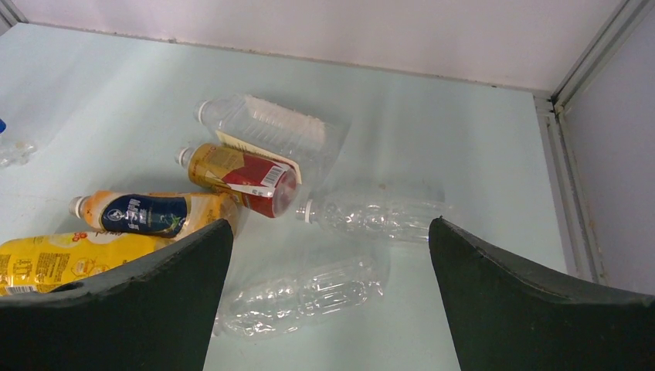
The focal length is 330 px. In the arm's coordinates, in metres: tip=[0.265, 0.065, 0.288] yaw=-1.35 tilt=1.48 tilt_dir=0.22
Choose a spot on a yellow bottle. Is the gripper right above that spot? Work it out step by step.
Yellow bottle: at (46, 262)
Where the gripper would land: (331, 338)
Offset right in the image ≈ -0.325 m
Offset up in the image ≈ 0.071 m
Image right, in the arm's axes = (cos(yaw), sin(yaw)) = (cos(-1.35), sin(-1.35)) = (0.219, -0.976)
Image up, in the arm's axes = (-sin(yaw), cos(yaw)) = (0.976, 0.219)
Move = offset right × image right + offset up × image up = -0.325 × (0.219, -0.976) + 0.071 × (0.976, 0.219) = (-0.002, 0.333) m
Target = tip + move = (0.265, 0.065) + (-0.002, 0.333) = (0.263, 0.398) m
Distance to move = √((-0.002)² + 0.333²) = 0.333 m
Lined up (within 0.02 m)? 0.333 ≥ 0.02, so no
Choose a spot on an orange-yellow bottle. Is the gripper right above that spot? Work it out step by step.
Orange-yellow bottle: at (167, 214)
Where the gripper would land: (331, 338)
Offset right in the image ≈ -0.203 m
Offset up in the image ≈ 0.133 m
Image right, in the arm's axes = (cos(yaw), sin(yaw)) = (cos(-1.35), sin(-1.35)) = (0.219, -0.976)
Image up, in the arm's axes = (-sin(yaw), cos(yaw)) = (0.976, 0.219)
Move = offset right × image right + offset up × image up = -0.203 × (0.219, -0.976) + 0.133 × (0.976, 0.219) = (0.085, 0.227) m
Target = tip + move = (0.265, 0.065) + (0.085, 0.227) = (0.350, 0.292) m
Distance to move = √(0.085² + 0.227²) = 0.242 m
Lined up (within 0.02 m)? 0.242 ≥ 0.02, so no
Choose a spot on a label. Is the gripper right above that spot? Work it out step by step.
Label: at (140, 214)
Where the gripper would land: (331, 338)
Offset right in the image ≈ -0.237 m
Offset up in the image ≈ 0.132 m
Image right, in the arm's axes = (cos(yaw), sin(yaw)) = (cos(-1.35), sin(-1.35)) = (0.219, -0.976)
Image up, in the arm's axes = (-sin(yaw), cos(yaw)) = (0.976, 0.219)
Move = offset right × image right + offset up × image up = -0.237 × (0.219, -0.976) + 0.132 × (0.976, 0.219) = (0.077, 0.260) m
Target = tip + move = (0.265, 0.065) + (0.077, 0.260) = (0.342, 0.325) m
Distance to move = √(0.077² + 0.260²) = 0.271 m
Lined up (within 0.02 m)? 0.271 ≥ 0.02, so no
